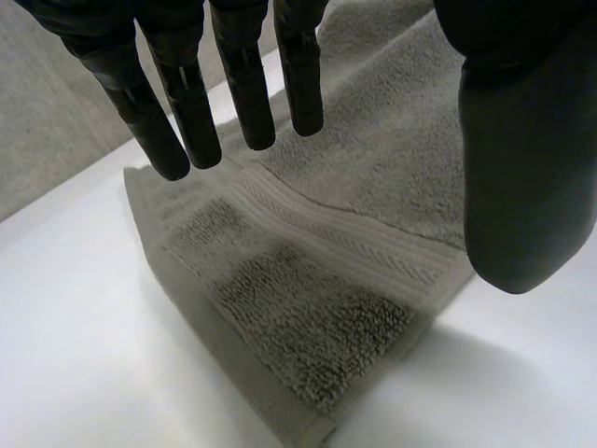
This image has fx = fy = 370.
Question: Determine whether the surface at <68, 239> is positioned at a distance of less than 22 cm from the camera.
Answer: nope

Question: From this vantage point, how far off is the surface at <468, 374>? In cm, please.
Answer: 19.0 cm

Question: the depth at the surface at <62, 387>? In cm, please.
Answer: 26.1 cm

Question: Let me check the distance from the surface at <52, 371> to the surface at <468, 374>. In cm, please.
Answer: 29.1 cm

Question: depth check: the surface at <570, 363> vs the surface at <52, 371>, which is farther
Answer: the surface at <52, 371>

